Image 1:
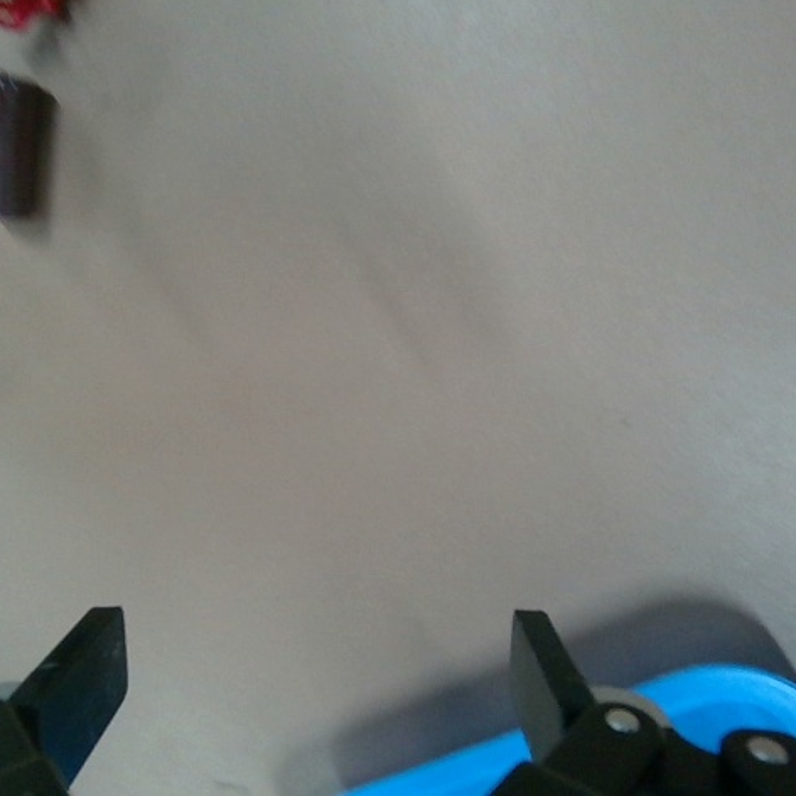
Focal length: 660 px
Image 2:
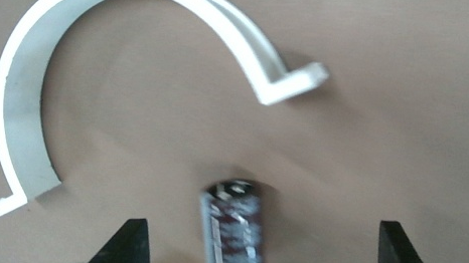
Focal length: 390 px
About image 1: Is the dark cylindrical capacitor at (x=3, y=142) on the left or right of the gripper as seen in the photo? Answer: left
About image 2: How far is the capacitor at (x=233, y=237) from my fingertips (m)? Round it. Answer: 0.03 m
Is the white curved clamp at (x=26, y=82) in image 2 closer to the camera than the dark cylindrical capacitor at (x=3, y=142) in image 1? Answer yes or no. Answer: yes
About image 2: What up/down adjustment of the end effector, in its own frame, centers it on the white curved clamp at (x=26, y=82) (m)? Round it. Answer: up by 0.06 m
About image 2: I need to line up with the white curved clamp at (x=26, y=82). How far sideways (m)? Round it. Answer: left by 0.13 m
